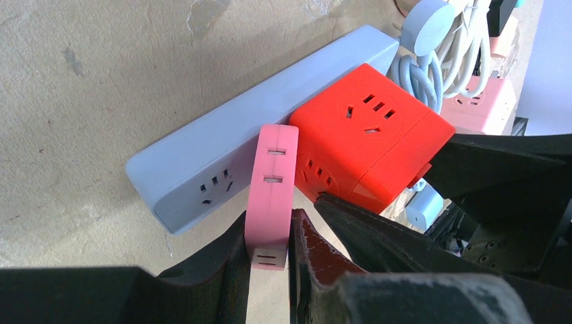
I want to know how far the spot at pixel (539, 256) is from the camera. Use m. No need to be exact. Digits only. 0.12
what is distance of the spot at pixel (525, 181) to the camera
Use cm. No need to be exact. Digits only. 14
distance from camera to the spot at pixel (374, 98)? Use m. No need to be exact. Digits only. 0.14
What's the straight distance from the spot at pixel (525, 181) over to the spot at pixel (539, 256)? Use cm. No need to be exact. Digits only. 4
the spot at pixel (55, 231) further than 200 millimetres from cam No.
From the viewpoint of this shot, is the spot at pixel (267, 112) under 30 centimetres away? Yes.
